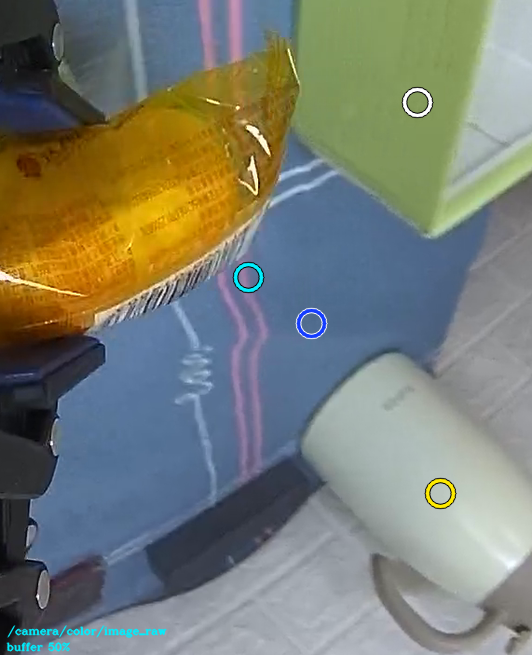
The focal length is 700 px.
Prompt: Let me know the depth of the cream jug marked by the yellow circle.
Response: 53.1 cm.

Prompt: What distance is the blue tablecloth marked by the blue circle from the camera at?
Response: 46.9 cm.

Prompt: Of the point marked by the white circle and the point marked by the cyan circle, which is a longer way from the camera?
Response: The point marked by the cyan circle.

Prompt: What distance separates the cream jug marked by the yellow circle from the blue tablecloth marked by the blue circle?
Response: 18.3 cm.

